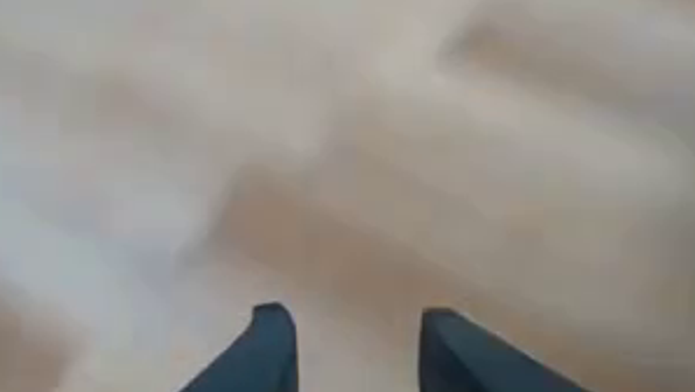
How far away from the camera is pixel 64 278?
250 millimetres

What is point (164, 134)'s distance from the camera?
0.26m

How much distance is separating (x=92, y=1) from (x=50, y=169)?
66mm

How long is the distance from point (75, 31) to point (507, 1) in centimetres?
15.4

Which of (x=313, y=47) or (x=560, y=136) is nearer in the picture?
(x=560, y=136)

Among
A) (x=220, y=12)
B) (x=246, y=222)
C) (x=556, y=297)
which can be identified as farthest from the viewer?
(x=220, y=12)

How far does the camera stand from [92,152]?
0.855ft

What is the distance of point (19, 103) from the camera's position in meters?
0.27

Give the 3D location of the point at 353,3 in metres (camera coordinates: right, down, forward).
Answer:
(0.001, -0.064, 0.255)

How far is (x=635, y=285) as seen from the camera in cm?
21.5

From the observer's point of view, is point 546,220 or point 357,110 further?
point 357,110

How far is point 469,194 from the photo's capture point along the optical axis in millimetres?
231

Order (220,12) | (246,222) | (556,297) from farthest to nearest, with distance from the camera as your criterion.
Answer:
(220,12)
(246,222)
(556,297)

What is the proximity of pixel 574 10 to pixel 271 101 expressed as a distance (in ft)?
0.33

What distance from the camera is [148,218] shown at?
0.25m

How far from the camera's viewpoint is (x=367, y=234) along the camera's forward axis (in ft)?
0.77

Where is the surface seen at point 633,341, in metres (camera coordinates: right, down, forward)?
(0.077, 0.040, 0.212)

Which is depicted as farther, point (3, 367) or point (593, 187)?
point (3, 367)

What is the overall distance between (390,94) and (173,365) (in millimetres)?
110

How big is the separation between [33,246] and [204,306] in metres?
0.07

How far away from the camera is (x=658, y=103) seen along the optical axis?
0.744 ft

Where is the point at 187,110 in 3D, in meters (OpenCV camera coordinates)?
(-0.055, -0.029, 0.257)

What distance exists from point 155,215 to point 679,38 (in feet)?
0.56
